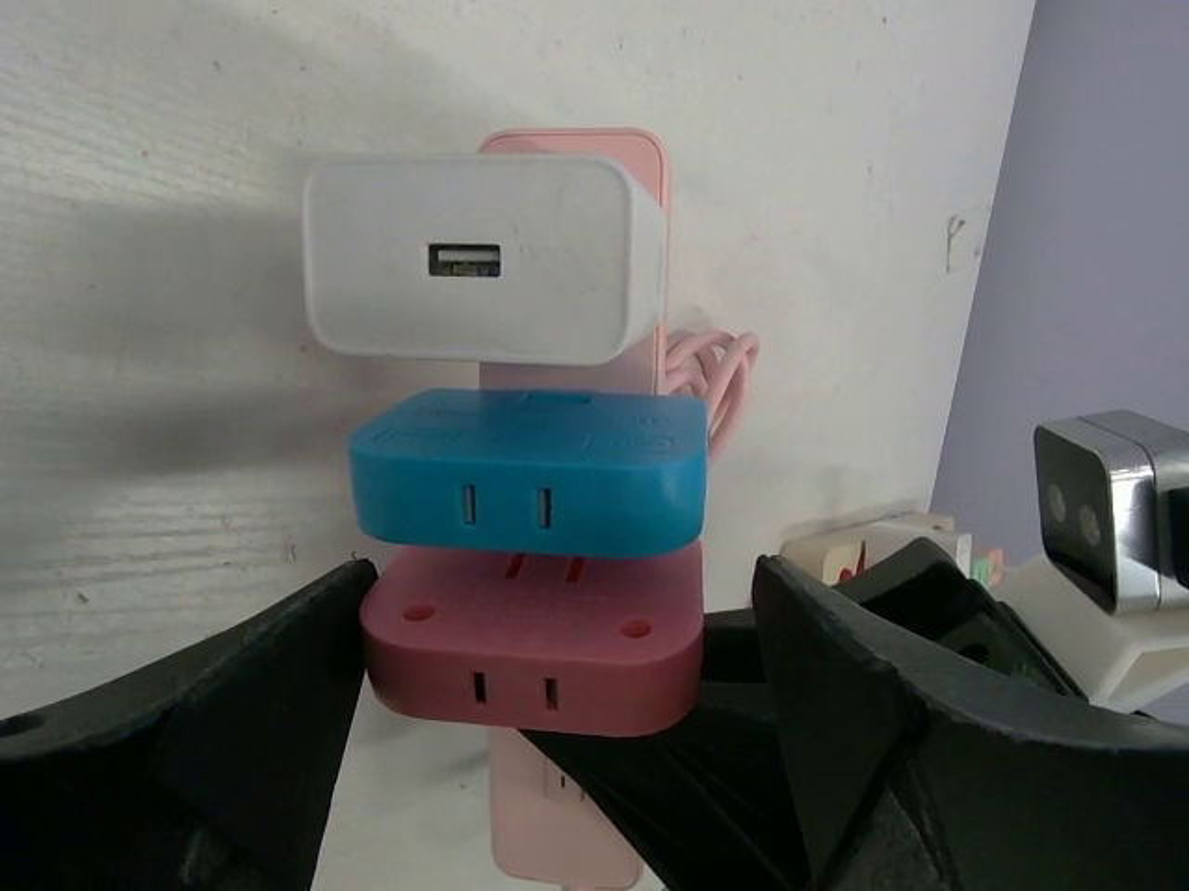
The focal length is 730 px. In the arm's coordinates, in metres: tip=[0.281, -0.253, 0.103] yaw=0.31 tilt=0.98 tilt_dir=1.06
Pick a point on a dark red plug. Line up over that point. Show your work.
Dark red plug: pixel (534, 643)
Where the gripper would land: (566, 571)
Gap right in the image ≈ -0.024 m
Gap up in the image ≈ -0.001 m
Image right, in the arm's axes = (cos(yaw), sin(yaw)) = (cos(0.31), sin(0.31)) = (0.952, 0.305)
Image up, in the arm's axes = (-sin(yaw), cos(yaw)) = (-0.305, 0.952)
Move = gap right × image right + gap up × image up = -0.024 × (0.952, 0.305) + (-0.001) × (-0.305, 0.952) = (-0.023, -0.008) m
Goal = tip + move = (0.281, -0.253) + (-0.023, -0.008) = (0.258, -0.261) m
Length of the move = √((-0.023)² + (-0.008)²) = 0.024 m
Lined up before the move (within 0.02 m)? 0.024 ≥ 0.02, so no
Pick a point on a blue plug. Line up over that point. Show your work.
Blue plug: pixel (530, 470)
Where the gripper would land: (566, 571)
Gap right in the image ≈ -0.022 m
Gap up in the image ≈ 0.028 m
Image right, in the arm's axes = (cos(yaw), sin(yaw)) = (cos(0.31), sin(0.31)) = (0.952, 0.305)
Image up, in the arm's axes = (-sin(yaw), cos(yaw)) = (-0.305, 0.952)
Move = gap right × image right + gap up × image up = -0.022 × (0.952, 0.305) + 0.028 × (-0.305, 0.952) = (-0.029, 0.020) m
Goal = tip + move = (0.281, -0.253) + (-0.029, 0.020) = (0.252, -0.233) m
Length of the move = √((-0.029)² + 0.020²) = 0.035 m
Lined up before the move (within 0.02 m)? 0.035 ≥ 0.02, so no
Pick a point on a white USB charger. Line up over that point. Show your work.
White USB charger: pixel (483, 260)
Where the gripper would land: (566, 571)
Gap right in the image ≈ -0.022 m
Gap up in the image ≈ 0.060 m
Image right, in the arm's axes = (cos(yaw), sin(yaw)) = (cos(0.31), sin(0.31)) = (0.952, 0.305)
Image up, in the arm's axes = (-sin(yaw), cos(yaw)) = (-0.305, 0.952)
Move = gap right × image right + gap up × image up = -0.022 × (0.952, 0.305) + 0.060 × (-0.305, 0.952) = (-0.039, 0.050) m
Goal = tip + move = (0.281, -0.253) + (-0.039, 0.050) = (0.242, -0.203) m
Length of the move = √((-0.039)² + 0.050²) = 0.063 m
Lined up before the move (within 0.02 m)? 0.063 ≥ 0.02, so no
